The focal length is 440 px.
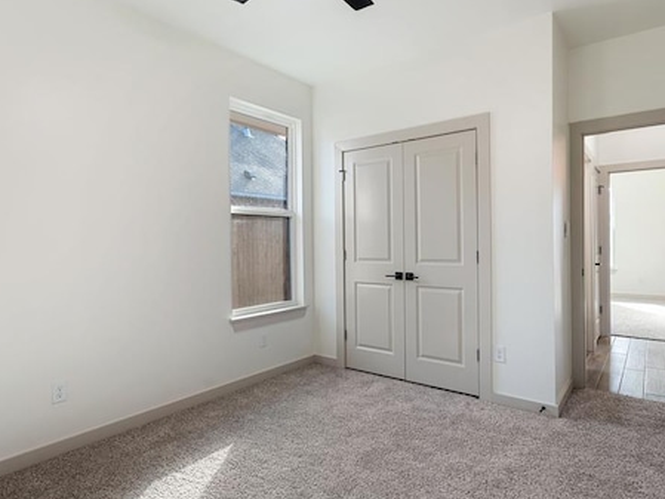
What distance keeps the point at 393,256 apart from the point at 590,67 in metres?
2.13

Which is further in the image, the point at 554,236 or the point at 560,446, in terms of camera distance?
the point at 554,236

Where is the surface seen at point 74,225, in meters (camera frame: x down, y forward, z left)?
(-0.14, 2.47, 1.51)

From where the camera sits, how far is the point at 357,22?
3043 millimetres

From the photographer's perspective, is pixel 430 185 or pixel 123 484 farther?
pixel 430 185

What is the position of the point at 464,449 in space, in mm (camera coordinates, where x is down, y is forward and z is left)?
(1144, 2559, -748)

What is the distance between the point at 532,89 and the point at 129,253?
2.96m

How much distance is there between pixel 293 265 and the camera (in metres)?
4.18

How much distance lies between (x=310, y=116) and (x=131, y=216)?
2.16 meters

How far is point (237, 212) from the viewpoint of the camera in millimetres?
3542

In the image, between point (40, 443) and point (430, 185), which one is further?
point (430, 185)

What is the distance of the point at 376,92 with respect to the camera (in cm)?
387

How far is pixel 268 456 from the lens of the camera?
95.4 inches

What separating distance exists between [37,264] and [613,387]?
428 cm

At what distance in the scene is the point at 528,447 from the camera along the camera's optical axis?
2.59m

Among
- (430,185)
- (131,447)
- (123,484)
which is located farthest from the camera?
(430,185)

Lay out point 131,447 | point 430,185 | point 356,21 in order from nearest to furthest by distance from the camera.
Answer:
point 131,447
point 356,21
point 430,185

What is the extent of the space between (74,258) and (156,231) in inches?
22.0

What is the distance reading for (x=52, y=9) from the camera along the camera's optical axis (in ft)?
7.71

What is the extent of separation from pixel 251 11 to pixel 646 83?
9.48 feet

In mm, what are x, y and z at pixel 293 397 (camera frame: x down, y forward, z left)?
(1134, 3349, 303)

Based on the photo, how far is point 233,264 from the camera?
11.6 feet

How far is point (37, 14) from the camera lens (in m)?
2.29
